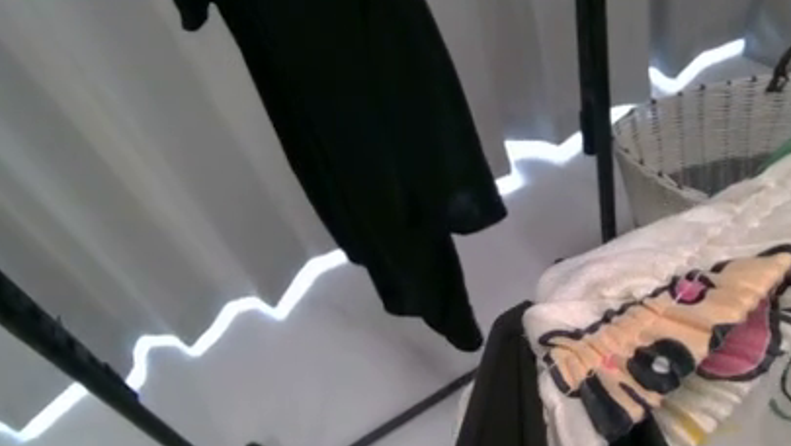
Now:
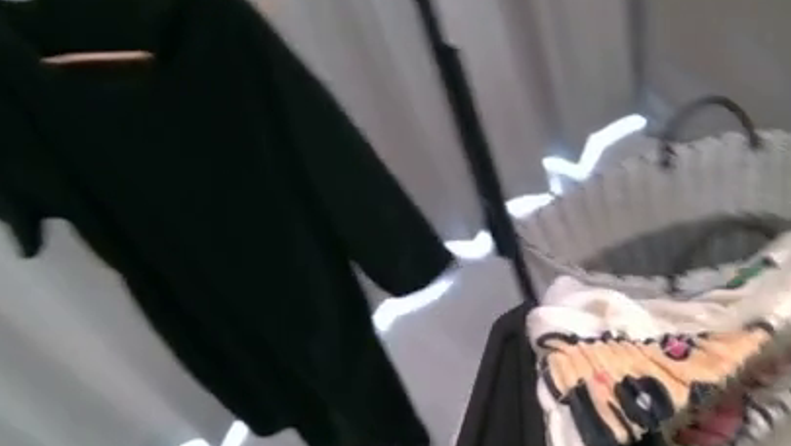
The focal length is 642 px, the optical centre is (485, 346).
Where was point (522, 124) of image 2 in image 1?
[627, 22]
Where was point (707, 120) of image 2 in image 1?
out of view
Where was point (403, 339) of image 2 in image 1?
hidden
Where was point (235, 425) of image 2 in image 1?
[293, 286]
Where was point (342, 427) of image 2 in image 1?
[407, 290]
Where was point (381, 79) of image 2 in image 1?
out of view
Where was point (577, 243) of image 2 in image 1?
[665, 157]
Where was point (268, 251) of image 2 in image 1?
[381, 101]
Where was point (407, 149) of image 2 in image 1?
[506, 28]
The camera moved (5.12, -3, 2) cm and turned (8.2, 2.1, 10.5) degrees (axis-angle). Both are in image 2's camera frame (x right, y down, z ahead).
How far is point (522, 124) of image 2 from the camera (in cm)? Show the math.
Match in image 1: (627, 22)
Lens distortion: small
Without the rotation = (627, 22) rotated by (-8.2, -2.1, -10.5) degrees = (546, 115)
Shift in x = 546 - 522 = 24 px
Pixels from centre = 546 - 485 = 61 px
Depth = (focal length · move right - pixels from centre · move ahead) / shift = (642 · 5.12 - 61 · 2) / 24 = (3287.04 - 122) / 24 = 3165.04 / 24 = 131.9 cm
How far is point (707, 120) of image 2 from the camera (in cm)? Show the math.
Match in image 1: out of view, so can't triangulate
Estimated depth ≈ 93.6 cm
